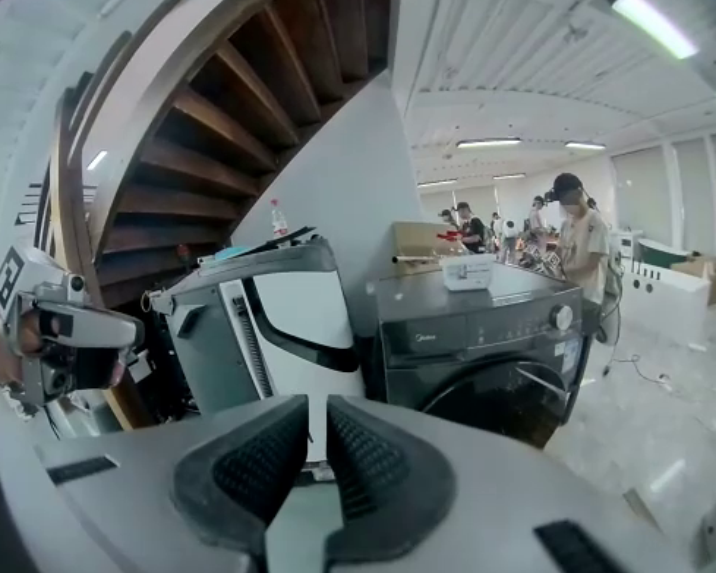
Query: Q: distance between the spot at pixel (425,131) and the spot at pixel (377,457)? Give it in inches. No need to be exact. Answer in a sentence.
Result: In the real scene, the spot at pixel (425,131) and the spot at pixel (377,457) are separated by 161in, point to point.
Query: what depth is the spot at pixel (505,276) at
Give it in inches. No need to be exact. Answer in a sentence.
Result: Looking through the camera, the spot at pixel (505,276) is about 28in away.
Query: Report the depth value at the spot at pixel (198,151). Give it in inches. No need to be exact. Answer in a sentence.
Result: In this image, the depth of the spot at pixel (198,151) is roughly 37in.
Query: Work out how far the spot at pixel (158,142) is from the camera's viewpoint. Give it in inches. No need to be exact. Answer in a sentence.
Result: In camera coordinates, the spot at pixel (158,142) has a depth of 26in.
Query: As seen in the photo, which lies farther from the camera: the spot at pixel (407,296) or the spot at pixel (425,131)? Answer in a sentence.
Result: Between the spot at pixel (407,296) and the spot at pixel (425,131), the more distant from the lens is the spot at pixel (425,131).
